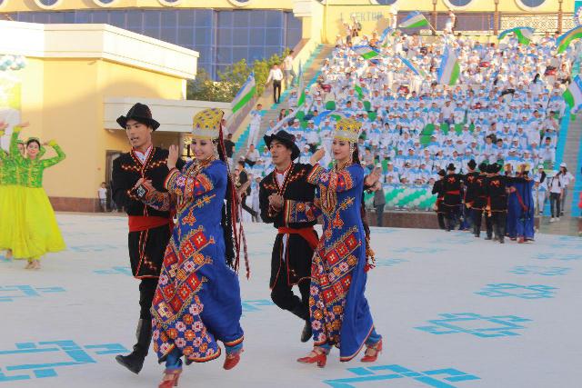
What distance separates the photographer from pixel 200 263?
6.01 meters

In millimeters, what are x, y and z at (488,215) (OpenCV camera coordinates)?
(3998, 441, 19844)

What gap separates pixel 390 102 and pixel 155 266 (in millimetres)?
25066

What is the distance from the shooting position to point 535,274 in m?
13.3

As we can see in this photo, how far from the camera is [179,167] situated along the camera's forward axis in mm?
6438

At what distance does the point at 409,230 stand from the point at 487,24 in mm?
38682

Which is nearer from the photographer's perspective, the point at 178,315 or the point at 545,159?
the point at 178,315

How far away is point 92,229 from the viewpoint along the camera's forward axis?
2048cm

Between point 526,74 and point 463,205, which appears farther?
point 526,74

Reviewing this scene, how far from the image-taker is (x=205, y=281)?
237 inches

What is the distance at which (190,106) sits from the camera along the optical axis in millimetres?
32750

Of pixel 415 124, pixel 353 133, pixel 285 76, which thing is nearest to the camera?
pixel 353 133

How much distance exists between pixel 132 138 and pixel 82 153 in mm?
25139

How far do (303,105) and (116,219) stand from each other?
9.24 meters

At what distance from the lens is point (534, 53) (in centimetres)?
3475

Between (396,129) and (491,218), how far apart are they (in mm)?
9110

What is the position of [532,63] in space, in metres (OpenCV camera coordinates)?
(8.25, -4.47, 33.53)

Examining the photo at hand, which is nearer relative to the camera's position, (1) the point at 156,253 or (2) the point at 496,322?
(1) the point at 156,253

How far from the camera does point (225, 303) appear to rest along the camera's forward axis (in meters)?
6.11

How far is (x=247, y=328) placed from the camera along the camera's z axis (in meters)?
8.17

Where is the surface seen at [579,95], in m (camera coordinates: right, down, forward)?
(8.46, -2.88, 28.77)

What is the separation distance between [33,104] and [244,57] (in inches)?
1420

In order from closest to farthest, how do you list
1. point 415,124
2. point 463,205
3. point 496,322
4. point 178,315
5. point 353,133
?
point 178,315 → point 353,133 → point 496,322 → point 463,205 → point 415,124
